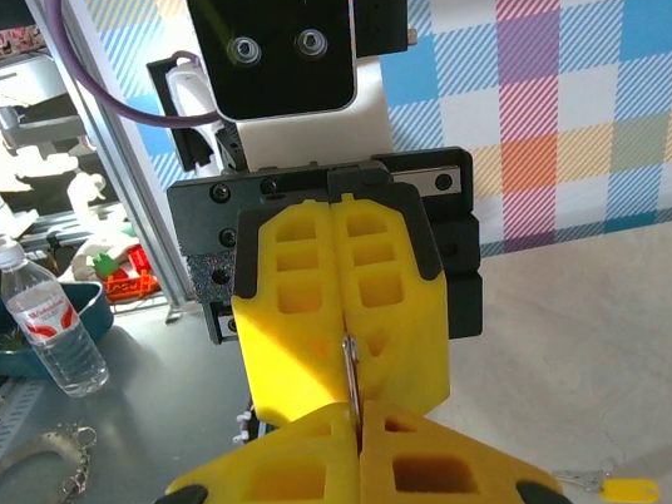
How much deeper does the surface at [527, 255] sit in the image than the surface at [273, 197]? approximately 23.8 inches
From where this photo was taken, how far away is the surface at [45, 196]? approximately 49.0 inches
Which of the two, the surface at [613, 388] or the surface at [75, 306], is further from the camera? the surface at [75, 306]
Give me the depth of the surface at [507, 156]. approximately 29.6 inches
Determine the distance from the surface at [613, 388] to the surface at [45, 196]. approximately 50.7 inches
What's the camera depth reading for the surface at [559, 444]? approximately 19.0 inches
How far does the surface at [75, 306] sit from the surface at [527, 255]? approximately 29.1 inches
